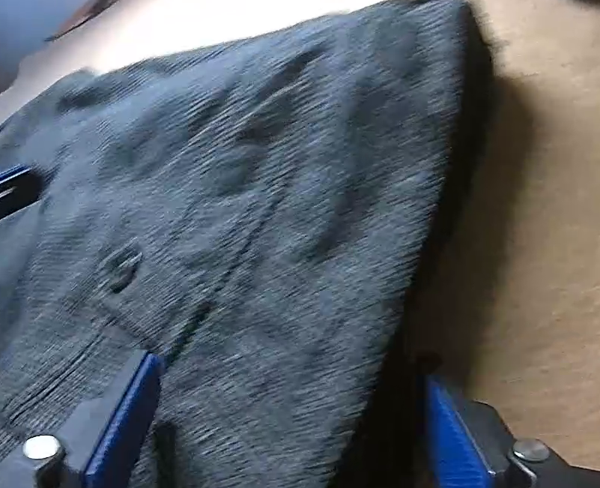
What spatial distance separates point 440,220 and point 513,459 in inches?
2.89

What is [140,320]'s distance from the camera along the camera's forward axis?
5.71 inches

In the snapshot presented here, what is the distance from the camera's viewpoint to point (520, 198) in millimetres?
130

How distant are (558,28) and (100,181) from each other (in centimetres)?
21.9

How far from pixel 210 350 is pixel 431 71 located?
104 millimetres

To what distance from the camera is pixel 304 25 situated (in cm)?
17.0

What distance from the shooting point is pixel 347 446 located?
9.6 cm

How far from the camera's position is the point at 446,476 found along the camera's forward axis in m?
0.085

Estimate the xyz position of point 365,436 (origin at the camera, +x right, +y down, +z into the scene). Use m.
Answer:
(0.016, 0.048, 0.107)

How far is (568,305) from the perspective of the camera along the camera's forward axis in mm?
109

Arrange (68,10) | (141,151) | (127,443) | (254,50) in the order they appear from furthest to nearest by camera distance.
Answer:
(68,10)
(141,151)
(254,50)
(127,443)

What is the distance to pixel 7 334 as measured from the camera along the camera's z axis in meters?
0.177

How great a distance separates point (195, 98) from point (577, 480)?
18.9 centimetres

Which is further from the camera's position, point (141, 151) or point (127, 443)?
point (141, 151)

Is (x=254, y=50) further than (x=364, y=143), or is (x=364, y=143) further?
(x=254, y=50)

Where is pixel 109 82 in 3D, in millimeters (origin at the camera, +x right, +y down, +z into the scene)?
(-123, -105, 270)

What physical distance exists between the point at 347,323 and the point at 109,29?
18.51 inches

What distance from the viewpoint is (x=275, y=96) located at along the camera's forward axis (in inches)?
6.22

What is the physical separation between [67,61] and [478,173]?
1.668ft

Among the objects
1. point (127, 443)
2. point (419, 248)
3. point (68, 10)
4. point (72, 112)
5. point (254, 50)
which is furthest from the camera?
point (68, 10)

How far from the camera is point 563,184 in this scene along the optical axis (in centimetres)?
12.5

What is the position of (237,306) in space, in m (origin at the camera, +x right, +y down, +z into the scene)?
(-0.018, 0.018, 0.129)

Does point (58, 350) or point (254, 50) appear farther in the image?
point (254, 50)
